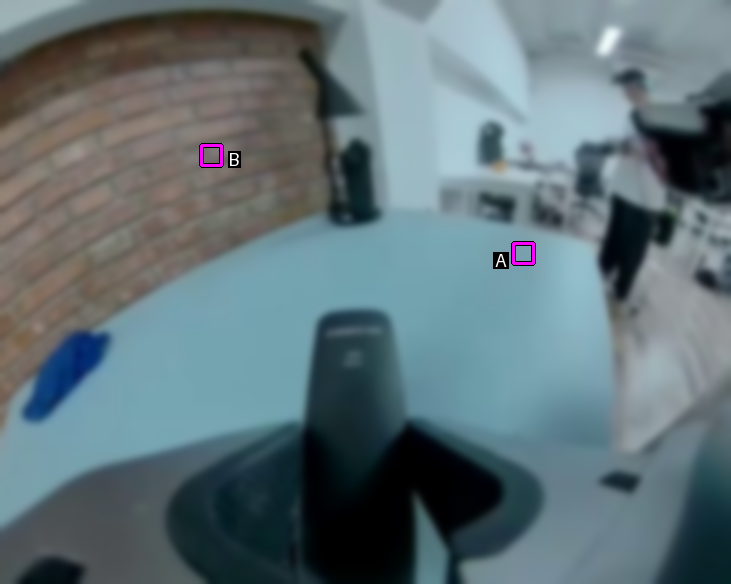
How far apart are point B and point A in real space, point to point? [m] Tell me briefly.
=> Somewhere around 0.754 m.
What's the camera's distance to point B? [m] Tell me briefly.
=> Roughly 0.475 m from the viewpoint.
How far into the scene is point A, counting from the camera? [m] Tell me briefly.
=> That's 0.408 m.
